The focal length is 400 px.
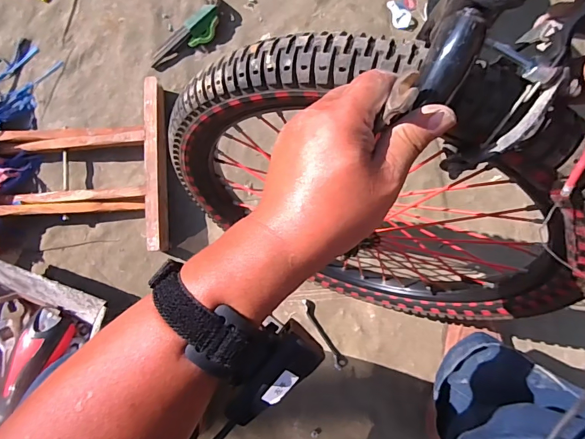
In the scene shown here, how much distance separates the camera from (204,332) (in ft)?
0.71

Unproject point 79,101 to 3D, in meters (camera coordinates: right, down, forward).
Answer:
(-0.423, -0.233, 0.761)

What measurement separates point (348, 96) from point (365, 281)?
19.08 inches

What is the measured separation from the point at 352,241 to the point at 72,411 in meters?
0.18

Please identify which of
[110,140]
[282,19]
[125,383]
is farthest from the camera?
[282,19]

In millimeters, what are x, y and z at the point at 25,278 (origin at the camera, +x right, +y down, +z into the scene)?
(-450, 100, 639)

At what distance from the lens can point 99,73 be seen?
760mm

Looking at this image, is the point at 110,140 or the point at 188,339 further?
the point at 110,140

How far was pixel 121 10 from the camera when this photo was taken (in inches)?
30.06

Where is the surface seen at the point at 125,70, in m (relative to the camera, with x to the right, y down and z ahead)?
(-0.325, -0.290, 0.754)

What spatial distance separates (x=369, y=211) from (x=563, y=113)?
0.533 ft

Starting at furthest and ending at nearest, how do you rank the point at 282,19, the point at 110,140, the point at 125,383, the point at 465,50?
the point at 282,19 > the point at 110,140 > the point at 465,50 > the point at 125,383

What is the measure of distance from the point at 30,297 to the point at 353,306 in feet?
1.95

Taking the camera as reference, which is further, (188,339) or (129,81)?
(129,81)

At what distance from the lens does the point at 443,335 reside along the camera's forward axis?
28.76 inches

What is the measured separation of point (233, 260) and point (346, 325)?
55.9cm

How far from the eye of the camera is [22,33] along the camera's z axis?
0.76 m

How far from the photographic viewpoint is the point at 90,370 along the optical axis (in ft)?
0.69

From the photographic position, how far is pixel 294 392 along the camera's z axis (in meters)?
0.74

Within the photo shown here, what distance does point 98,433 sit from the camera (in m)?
0.20

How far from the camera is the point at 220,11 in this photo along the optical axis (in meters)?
0.77

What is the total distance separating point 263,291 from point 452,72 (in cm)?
16.8

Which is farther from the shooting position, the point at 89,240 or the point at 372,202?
the point at 89,240
